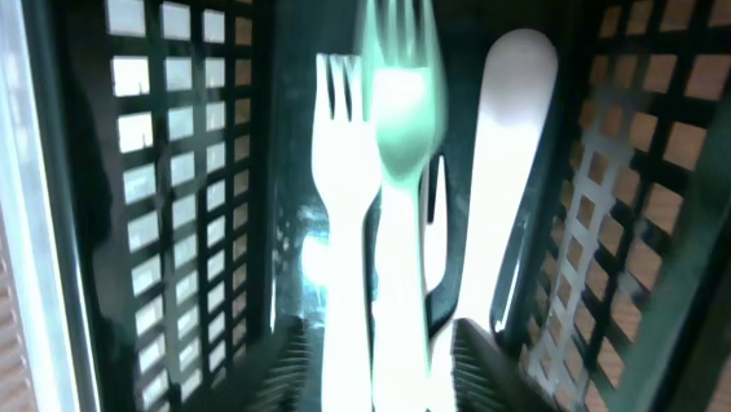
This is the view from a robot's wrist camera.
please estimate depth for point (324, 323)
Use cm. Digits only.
18.1
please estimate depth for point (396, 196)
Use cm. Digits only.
15.2
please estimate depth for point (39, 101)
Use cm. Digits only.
7.8
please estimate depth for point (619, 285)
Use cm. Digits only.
9.2
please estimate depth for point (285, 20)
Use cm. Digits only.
14.5
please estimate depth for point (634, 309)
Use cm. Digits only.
8.6
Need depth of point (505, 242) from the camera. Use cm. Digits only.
15.4
